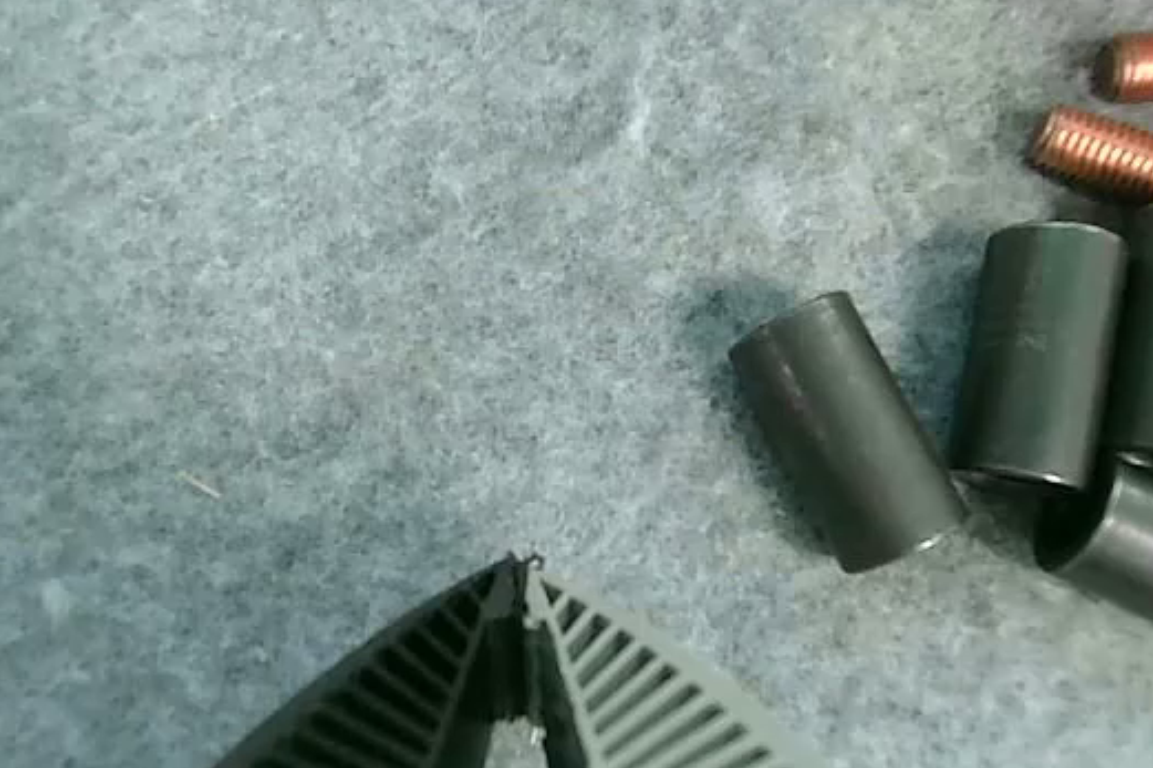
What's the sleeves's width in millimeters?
18 millimeters

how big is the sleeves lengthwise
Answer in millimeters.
34 millimeters

